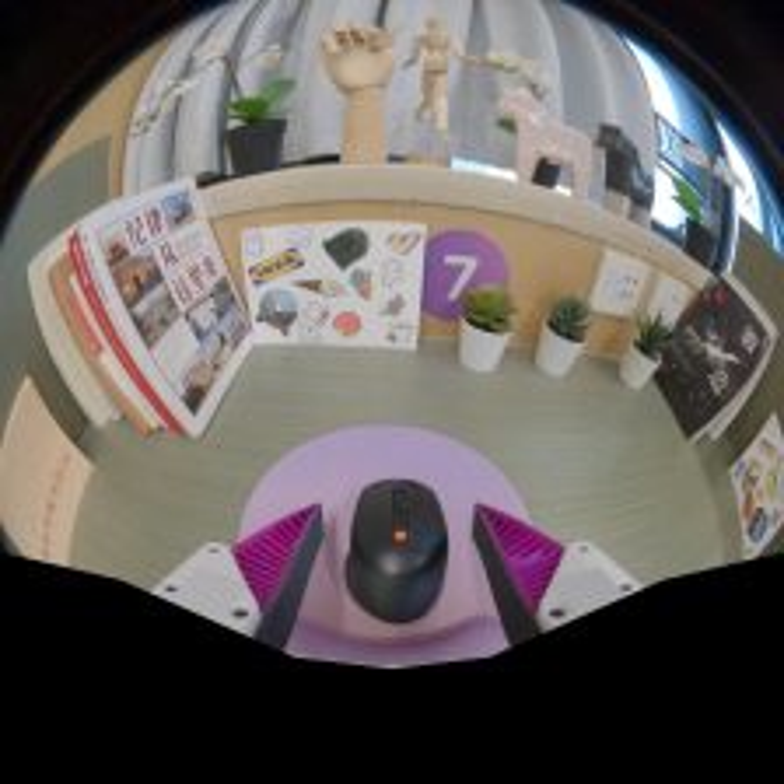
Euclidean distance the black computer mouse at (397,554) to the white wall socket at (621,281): 406mm
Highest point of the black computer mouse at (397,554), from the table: 59mm
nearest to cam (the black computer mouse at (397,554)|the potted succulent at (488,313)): the black computer mouse
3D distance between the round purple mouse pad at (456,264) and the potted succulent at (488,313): 68mm
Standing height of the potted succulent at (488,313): 91mm
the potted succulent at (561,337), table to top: 93mm
